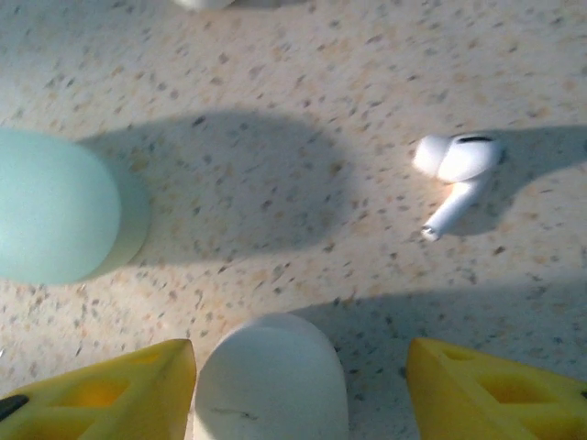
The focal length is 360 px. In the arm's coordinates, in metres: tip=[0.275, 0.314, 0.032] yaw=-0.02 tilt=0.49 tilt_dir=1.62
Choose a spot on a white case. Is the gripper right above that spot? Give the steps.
White case: at (271, 386)
Going straight down, the gripper lands at: (300, 357)
Offset right in the picture ≈ -0.007 m
Offset up in the picture ≈ -0.005 m
Picture right, in the arm's axes = (cos(yaw), sin(yaw)) = (cos(-0.02), sin(-0.02)) = (1.000, -0.020)
Picture up, in the arm's axes = (-sin(yaw), cos(yaw)) = (0.020, 1.000)
Move = offset right × picture right + offset up × picture up = -0.007 × (1.000, -0.020) + (-0.005) × (0.020, 1.000) = (-0.007, -0.005) m
Goal = tip + move = (0.275, 0.314) + (-0.007, -0.005) = (0.268, 0.309) m
Distance to move = √((-0.007)² + (-0.005)²) = 0.009 m
Lined up (within 0.02 m)? 0.009 < 0.02, so yes
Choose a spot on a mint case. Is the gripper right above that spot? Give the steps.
Mint case: at (55, 206)
Going straight down, the gripper lands at: (300, 357)
Offset right in the picture ≈ -0.063 m
Offset up in the picture ≈ 0.040 m
Picture right, in the arm's axes = (cos(yaw), sin(yaw)) = (cos(-0.02), sin(-0.02)) = (1.000, -0.020)
Picture up, in the arm's axes = (-sin(yaw), cos(yaw)) = (0.020, 1.000)
Move = offset right × picture right + offset up × picture up = -0.063 × (1.000, -0.020) + 0.040 × (0.020, 1.000) = (-0.062, 0.041) m
Goal = tip + move = (0.275, 0.314) + (-0.062, 0.041) = (0.213, 0.355) m
Distance to move = √((-0.062)² + 0.041²) = 0.074 m
Lined up (within 0.02 m)? 0.074 ≥ 0.02, so no
